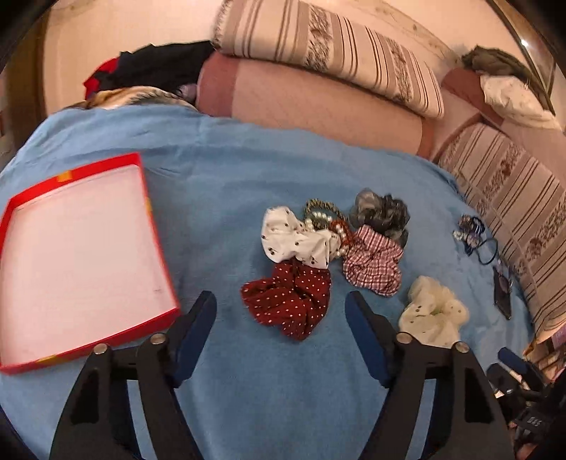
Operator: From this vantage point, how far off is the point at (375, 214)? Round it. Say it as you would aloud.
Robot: twenty-seven centimetres
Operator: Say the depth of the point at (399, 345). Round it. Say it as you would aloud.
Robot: seven centimetres
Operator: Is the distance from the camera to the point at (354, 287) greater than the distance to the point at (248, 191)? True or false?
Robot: false
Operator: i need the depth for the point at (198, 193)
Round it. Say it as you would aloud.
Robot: twenty-seven centimetres
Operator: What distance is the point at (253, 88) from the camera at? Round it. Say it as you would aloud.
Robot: forty-five centimetres
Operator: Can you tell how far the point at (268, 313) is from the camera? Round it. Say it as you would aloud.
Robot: seventeen centimetres
